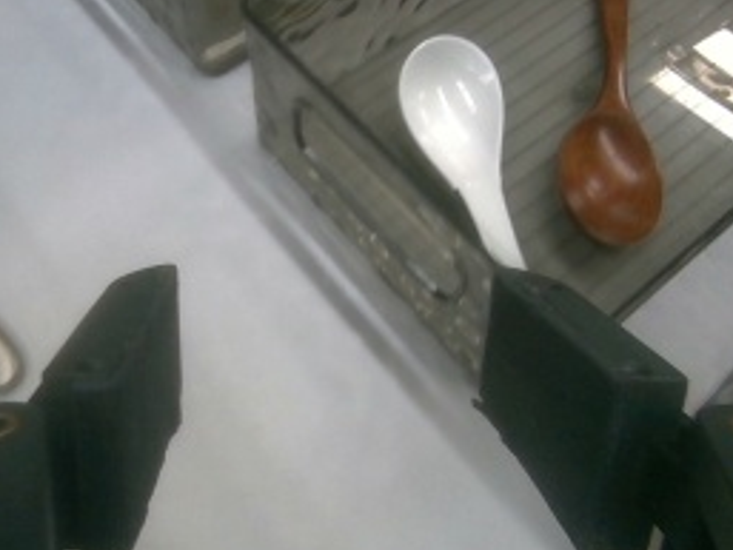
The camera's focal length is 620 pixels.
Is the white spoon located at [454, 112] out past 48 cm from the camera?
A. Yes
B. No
B. No
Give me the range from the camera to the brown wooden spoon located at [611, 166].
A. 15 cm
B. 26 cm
B. 26 cm
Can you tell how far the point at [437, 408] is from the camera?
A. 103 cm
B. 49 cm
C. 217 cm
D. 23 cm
D. 23 cm
